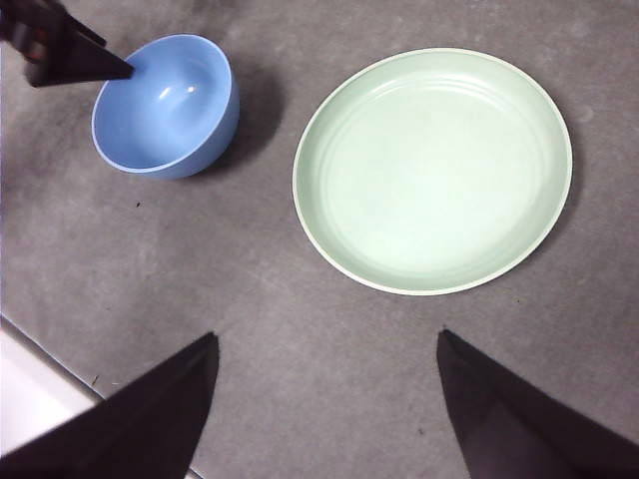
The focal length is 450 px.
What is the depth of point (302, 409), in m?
0.324
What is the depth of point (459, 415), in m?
0.106
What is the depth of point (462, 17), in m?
0.395
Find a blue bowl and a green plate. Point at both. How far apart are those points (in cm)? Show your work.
Blue bowl: pixel (165, 122), depth: about 42.8 cm
Green plate: pixel (433, 162), depth: about 35.3 cm
Difference across the image: about 24.2 cm
Depth difference = 42.8 - 35.3 = 7.5 cm
Distance = sqrt(difference across the image^2 + depth difference^2) = sqrt(24.2^2 + 7.5^2) = 25.3 cm
